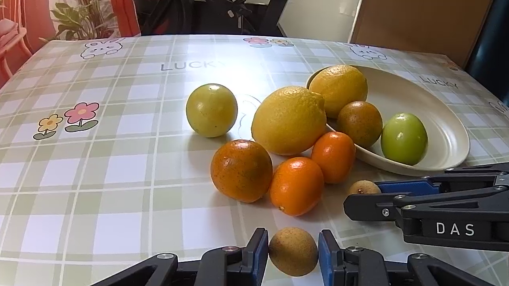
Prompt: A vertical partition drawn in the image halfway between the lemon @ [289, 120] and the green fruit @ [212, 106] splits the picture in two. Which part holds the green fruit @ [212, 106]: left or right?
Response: left

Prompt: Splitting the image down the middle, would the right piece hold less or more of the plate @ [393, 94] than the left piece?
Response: more

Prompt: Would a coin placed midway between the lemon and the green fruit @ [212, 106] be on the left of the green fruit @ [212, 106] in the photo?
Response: no

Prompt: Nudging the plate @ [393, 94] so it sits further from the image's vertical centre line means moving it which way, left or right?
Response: right

